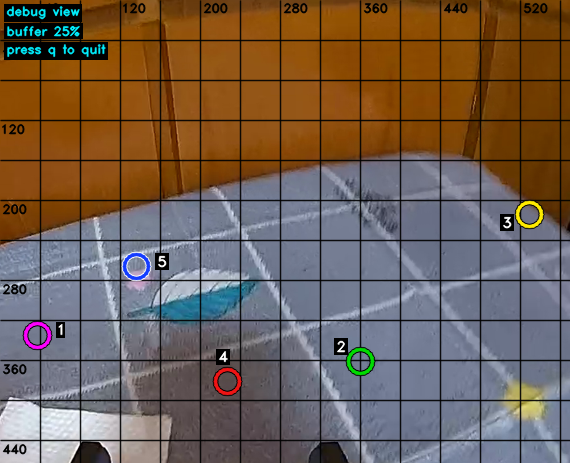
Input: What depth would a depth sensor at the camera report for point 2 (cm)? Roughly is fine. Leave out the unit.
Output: 28
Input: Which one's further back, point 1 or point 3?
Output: point 3
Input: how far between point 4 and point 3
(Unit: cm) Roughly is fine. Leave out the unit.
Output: 33
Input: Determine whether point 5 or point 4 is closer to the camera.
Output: point 4
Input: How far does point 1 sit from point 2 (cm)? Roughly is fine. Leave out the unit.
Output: 20
